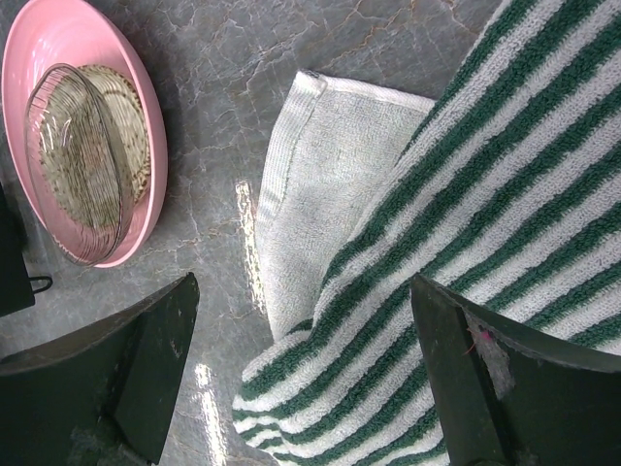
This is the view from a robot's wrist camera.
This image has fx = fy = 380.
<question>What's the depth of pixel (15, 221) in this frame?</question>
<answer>From the lens, pixel (15, 221) is about 43.5cm away.</answer>
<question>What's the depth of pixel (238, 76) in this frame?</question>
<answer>From the lens, pixel (238, 76) is about 22.6cm away.</answer>
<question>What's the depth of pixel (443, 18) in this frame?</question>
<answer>From the lens, pixel (443, 18) is about 16.4cm away.</answer>
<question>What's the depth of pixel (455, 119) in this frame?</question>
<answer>From the lens, pixel (455, 119) is about 15.0cm away.</answer>
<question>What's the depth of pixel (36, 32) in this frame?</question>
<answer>From the lens, pixel (36, 32) is about 28.9cm away.</answer>
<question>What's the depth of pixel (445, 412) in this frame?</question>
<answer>From the lens, pixel (445, 412) is about 11.4cm away.</answer>
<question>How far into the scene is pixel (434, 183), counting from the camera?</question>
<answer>The distance between the lens and pixel (434, 183) is 16.2cm.</answer>
